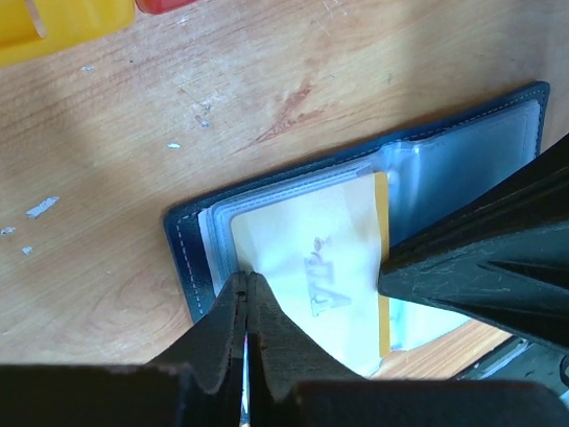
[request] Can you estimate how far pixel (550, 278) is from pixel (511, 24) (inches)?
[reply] It's about 3.5 inches.
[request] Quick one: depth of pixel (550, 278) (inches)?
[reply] Close to 5.6 inches.
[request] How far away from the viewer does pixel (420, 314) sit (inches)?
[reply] Looks like 7.6 inches.
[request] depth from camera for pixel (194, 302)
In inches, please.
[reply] It's roughly 5.8 inches from the lens.
